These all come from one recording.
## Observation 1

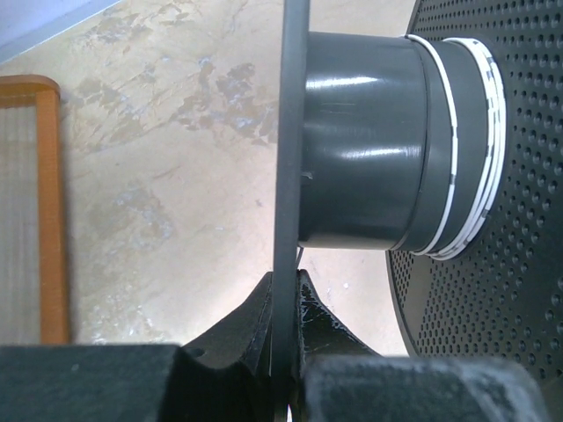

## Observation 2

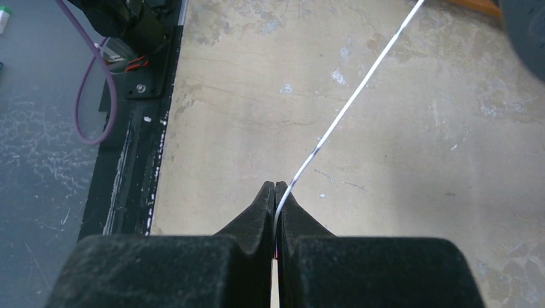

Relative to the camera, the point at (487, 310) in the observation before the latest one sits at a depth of 11.1 centimeters.
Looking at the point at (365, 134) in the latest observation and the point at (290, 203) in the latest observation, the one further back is the point at (365, 134) in the latest observation.
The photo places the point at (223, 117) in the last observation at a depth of 39.3 centimeters.
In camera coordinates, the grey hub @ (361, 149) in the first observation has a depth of 10.8 centimeters.
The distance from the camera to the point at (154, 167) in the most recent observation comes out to 39.7 centimeters.
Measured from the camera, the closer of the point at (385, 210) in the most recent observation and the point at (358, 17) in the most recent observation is the point at (385, 210) in the most recent observation.
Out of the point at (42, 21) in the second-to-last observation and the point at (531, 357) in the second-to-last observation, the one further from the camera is the point at (42, 21) in the second-to-last observation.
